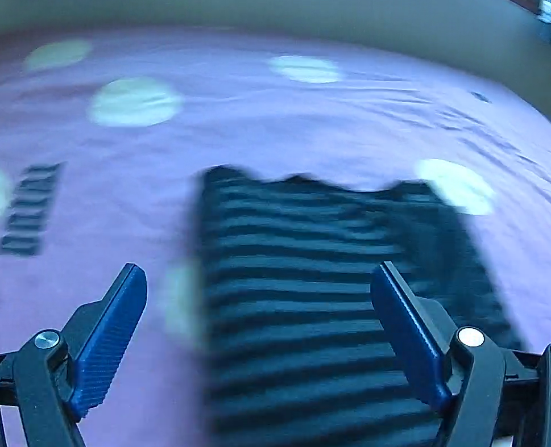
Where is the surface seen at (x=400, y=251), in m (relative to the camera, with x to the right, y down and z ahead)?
(0.094, 0.023, 0.253)

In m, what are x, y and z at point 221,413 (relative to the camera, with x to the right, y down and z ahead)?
(-0.025, 0.093, 0.153)

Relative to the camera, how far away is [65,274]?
222 millimetres

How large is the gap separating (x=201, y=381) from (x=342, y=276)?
108 mm

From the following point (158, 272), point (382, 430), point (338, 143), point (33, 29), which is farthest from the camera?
point (33, 29)

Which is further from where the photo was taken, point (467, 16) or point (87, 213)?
point (467, 16)

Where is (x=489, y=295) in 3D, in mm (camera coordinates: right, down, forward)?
(167, 61, 237)

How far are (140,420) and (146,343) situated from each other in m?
0.052

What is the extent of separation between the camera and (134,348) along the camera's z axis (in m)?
0.201

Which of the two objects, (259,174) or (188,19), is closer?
(259,174)

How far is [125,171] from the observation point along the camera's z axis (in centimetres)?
30.0

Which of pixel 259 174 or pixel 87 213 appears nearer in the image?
pixel 87 213

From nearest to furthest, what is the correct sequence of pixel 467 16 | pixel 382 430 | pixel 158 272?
pixel 382 430 → pixel 158 272 → pixel 467 16

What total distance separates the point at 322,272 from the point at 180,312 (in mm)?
96

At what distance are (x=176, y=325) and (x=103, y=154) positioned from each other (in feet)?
0.630

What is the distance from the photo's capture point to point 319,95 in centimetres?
44.5

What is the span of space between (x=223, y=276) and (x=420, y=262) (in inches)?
5.82

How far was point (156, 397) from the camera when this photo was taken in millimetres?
184

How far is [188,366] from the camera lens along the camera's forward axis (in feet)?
0.661

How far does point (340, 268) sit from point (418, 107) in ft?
1.218

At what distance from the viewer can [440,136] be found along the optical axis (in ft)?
1.457

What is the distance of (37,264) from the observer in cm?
22.1

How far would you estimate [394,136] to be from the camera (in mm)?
417
